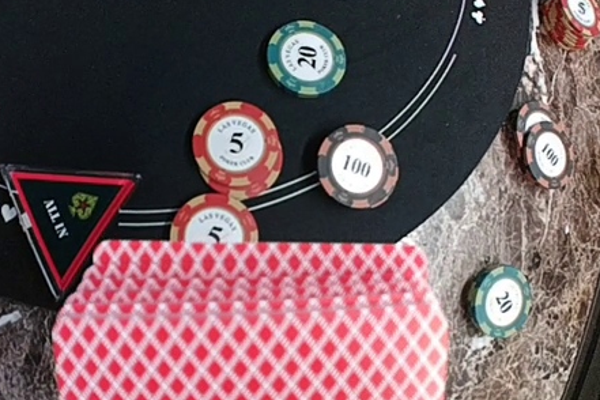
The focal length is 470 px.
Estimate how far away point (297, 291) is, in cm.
7.5
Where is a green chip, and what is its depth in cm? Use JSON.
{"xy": [500, 291], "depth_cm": 22.4}
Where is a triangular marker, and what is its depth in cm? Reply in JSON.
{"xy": [68, 207], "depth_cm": 20.6}
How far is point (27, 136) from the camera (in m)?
0.208
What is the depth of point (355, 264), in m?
0.082
